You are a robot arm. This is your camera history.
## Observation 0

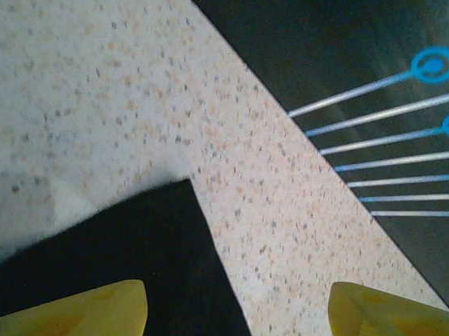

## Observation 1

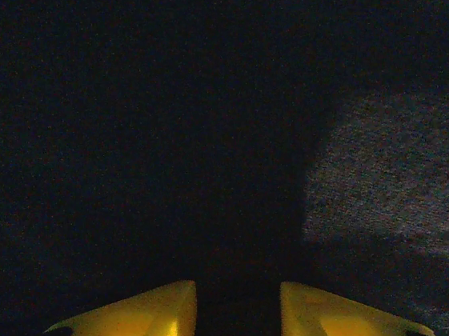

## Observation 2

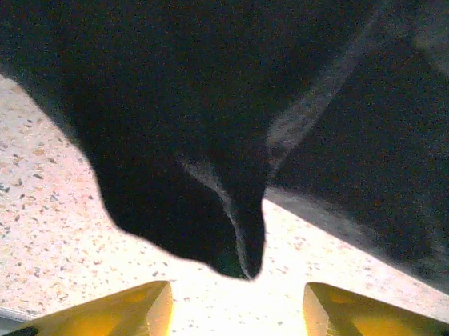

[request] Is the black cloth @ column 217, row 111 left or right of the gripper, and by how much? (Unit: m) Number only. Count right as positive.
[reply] -0.008
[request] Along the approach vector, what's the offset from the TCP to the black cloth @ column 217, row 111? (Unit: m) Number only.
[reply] 0.052
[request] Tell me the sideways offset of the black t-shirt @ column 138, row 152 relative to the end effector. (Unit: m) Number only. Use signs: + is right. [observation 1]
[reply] -0.027
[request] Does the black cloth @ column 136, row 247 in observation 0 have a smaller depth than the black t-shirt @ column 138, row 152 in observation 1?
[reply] No.
